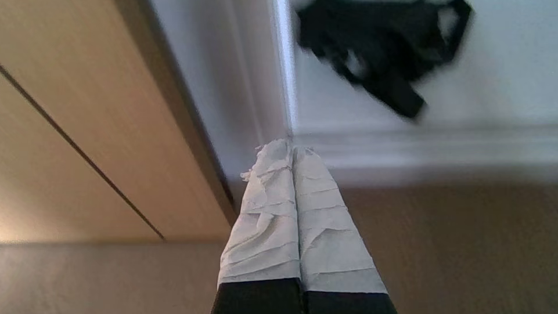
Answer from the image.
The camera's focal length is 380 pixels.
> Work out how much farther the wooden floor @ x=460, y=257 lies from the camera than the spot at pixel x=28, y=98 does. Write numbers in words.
thirty-two centimetres
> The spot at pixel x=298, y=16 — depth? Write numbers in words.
eighty-two centimetres
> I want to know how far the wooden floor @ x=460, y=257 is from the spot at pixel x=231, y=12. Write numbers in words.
fifty-nine centimetres
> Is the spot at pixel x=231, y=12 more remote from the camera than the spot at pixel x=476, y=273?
no
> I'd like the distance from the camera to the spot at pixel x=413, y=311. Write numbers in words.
sixty-seven centimetres
